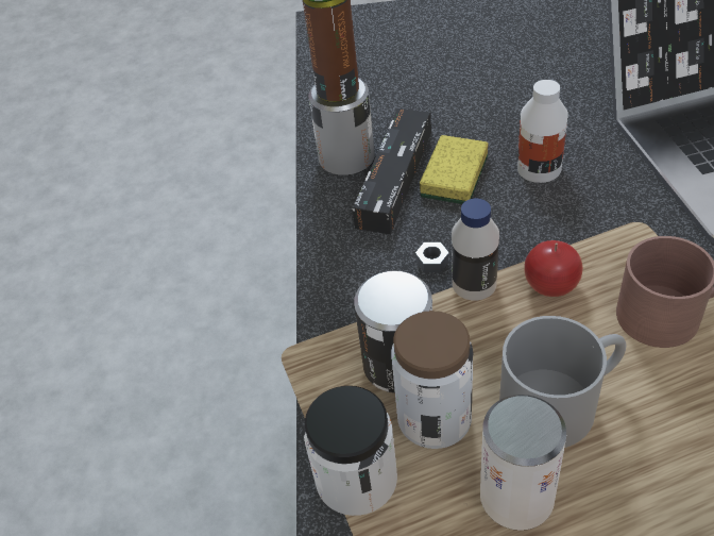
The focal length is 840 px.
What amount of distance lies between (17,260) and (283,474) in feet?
3.434

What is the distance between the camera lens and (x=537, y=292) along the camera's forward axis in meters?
0.925

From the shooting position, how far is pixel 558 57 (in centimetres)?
121.7

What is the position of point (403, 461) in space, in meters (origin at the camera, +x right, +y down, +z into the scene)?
(0.044, 0.184, 0.802)

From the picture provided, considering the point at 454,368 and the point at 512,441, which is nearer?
the point at 512,441

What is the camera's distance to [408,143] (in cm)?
106.5

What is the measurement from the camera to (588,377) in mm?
815

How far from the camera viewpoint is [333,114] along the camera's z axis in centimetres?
101.0

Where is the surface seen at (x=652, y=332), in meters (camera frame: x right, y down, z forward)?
(0.297, 0.065, 0.850)

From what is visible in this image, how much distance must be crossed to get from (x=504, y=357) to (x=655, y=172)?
0.406 m

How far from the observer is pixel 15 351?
2090 mm

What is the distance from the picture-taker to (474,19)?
130.4 cm

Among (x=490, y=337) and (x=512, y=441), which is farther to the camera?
(x=490, y=337)

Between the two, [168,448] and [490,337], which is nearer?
[490,337]

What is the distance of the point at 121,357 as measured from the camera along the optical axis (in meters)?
2.047

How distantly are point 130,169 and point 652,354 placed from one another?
6.496 feet

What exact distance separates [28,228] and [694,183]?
1.935m
